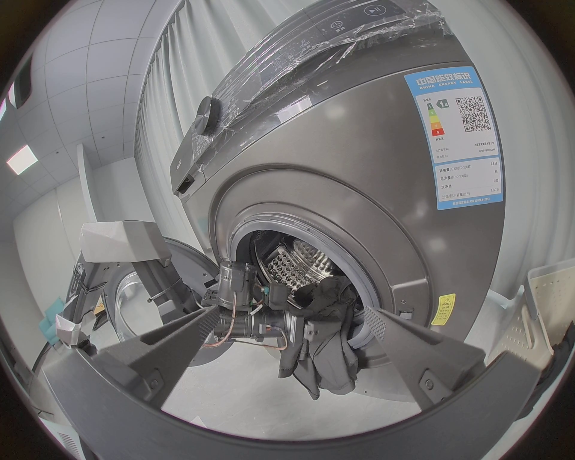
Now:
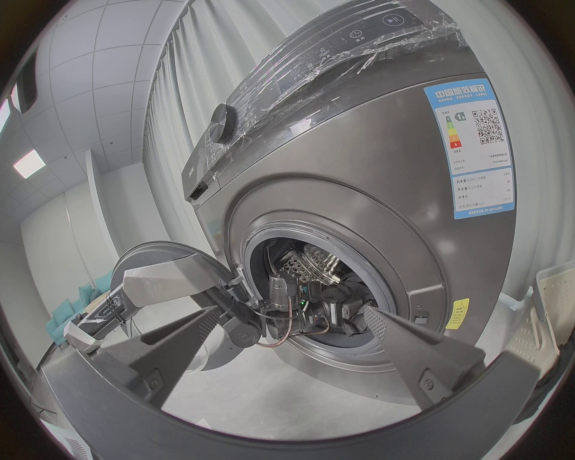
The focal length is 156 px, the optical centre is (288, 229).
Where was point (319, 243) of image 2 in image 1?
[302, 236]
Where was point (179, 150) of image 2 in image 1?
[171, 145]
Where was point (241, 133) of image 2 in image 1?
[224, 124]
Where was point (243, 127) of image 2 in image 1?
[226, 118]
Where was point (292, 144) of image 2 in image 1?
[273, 134]
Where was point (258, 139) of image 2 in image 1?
[240, 130]
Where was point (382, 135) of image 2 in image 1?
[361, 124]
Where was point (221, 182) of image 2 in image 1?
[206, 175]
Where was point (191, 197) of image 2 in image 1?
[179, 190]
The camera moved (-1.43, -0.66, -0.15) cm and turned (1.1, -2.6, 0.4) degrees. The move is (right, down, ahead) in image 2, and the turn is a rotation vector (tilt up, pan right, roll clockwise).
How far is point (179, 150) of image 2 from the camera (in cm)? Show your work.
Match in image 1: (171, 145)
Lens distortion: too large to triangulate
Depth by eye: about 118.8 cm
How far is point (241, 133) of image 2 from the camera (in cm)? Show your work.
Match in image 1: (224, 124)
Lens distortion: too large to triangulate
Depth by eye: about 17.9 cm
